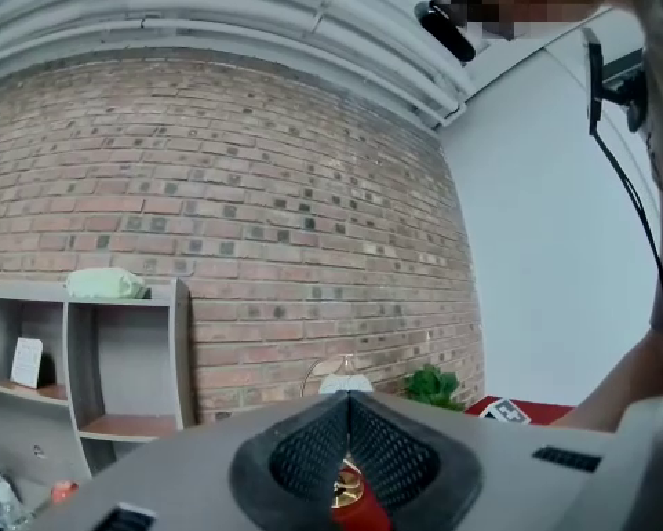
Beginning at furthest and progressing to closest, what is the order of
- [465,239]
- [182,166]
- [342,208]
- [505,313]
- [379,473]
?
[465,239]
[505,313]
[342,208]
[182,166]
[379,473]

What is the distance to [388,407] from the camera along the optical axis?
0.08m

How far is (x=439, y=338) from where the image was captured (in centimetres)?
84.8

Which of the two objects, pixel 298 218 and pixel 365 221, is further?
pixel 365 221

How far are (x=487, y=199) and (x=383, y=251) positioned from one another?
904 millimetres

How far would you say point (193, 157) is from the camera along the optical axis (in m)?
0.59

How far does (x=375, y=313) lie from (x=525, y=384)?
3.199ft

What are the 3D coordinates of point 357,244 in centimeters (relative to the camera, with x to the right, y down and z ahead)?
(9.8, -7.9, 77.8)

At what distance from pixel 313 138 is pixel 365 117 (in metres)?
0.46

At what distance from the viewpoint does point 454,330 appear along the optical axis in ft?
3.01

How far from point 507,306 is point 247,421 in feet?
4.42

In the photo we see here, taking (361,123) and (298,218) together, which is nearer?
(298,218)

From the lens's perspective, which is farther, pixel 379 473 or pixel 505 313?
pixel 505 313

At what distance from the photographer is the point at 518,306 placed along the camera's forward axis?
87.4 cm

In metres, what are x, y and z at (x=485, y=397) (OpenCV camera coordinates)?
(0.890, 0.748, 0.876)

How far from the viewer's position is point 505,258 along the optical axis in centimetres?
98.4

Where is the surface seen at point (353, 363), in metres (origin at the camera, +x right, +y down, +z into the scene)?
(0.072, 0.325, 0.641)

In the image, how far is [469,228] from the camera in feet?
3.98

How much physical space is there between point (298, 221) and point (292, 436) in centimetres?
67.6

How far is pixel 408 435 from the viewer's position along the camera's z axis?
56 millimetres

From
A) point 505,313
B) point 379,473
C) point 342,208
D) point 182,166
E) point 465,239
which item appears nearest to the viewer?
point 379,473

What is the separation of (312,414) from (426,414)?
50mm

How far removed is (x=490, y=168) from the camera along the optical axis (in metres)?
1.10
